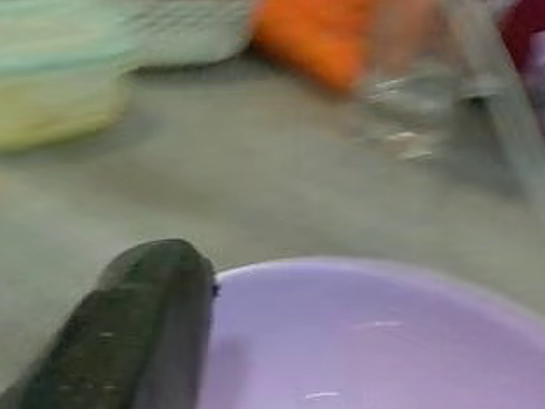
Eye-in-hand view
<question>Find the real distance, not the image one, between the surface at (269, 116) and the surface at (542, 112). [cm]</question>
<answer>16.9</answer>
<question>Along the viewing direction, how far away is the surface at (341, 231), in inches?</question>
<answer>12.3</answer>
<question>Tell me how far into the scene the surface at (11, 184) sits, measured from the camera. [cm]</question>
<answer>28.7</answer>
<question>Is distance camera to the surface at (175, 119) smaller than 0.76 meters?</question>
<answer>yes</answer>
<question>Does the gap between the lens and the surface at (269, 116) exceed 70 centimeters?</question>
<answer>no</answer>
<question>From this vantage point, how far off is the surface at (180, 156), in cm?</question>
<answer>33.3</answer>
